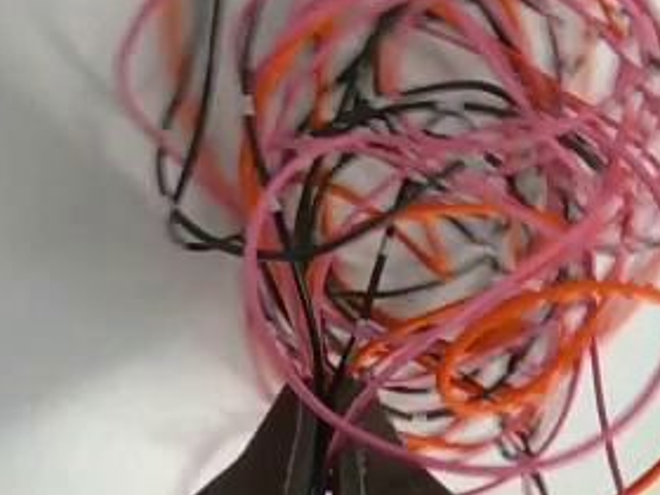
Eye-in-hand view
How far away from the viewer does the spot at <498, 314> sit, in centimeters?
about 16.1 cm
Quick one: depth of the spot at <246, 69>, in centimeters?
about 15.6 cm
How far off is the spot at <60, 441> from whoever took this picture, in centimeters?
about 15.8 cm
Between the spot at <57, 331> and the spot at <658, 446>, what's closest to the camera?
the spot at <57, 331>
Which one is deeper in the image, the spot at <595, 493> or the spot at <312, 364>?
the spot at <595, 493>
